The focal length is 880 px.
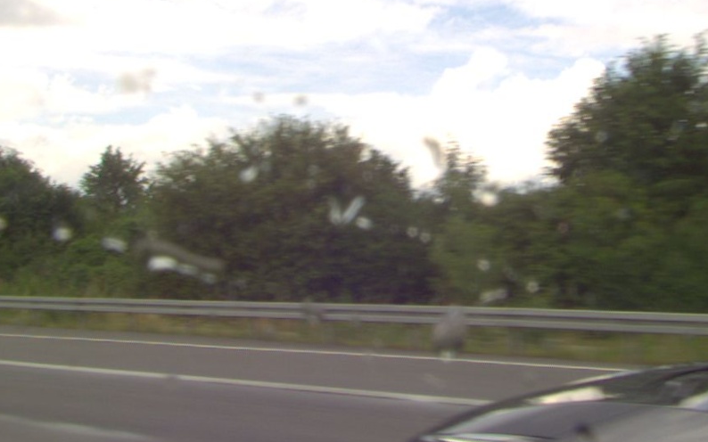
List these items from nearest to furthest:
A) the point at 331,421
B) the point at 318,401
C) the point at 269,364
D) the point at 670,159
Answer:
1. the point at 331,421
2. the point at 318,401
3. the point at 269,364
4. the point at 670,159

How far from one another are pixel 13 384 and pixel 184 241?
23025mm

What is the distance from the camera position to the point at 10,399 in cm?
992

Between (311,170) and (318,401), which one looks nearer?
(318,401)

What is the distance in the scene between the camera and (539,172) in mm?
31927

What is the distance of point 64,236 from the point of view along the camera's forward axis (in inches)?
1844

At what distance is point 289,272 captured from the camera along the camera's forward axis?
31.8 m

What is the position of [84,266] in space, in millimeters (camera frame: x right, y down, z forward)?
(-12508, 2005, 40435)

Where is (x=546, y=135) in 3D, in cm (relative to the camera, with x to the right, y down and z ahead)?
(674, -290, 3100)

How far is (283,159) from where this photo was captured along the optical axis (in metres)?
35.6

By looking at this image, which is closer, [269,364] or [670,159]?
[269,364]

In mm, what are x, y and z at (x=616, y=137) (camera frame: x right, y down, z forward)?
(8638, -2618, 29071)

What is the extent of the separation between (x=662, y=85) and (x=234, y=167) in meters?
16.1

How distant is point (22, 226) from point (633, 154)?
31809mm

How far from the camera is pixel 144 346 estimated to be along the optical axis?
1602cm

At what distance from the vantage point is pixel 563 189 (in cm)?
3042

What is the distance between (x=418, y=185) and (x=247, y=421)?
27.8m

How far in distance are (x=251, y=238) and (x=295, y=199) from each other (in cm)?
219

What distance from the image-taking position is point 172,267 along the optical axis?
114 ft

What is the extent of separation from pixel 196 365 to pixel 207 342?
4206 mm

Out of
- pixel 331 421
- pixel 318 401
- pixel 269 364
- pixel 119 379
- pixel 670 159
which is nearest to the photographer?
pixel 331 421

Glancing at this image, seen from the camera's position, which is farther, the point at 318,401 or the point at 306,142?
the point at 306,142

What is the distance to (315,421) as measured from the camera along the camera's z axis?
8256 mm
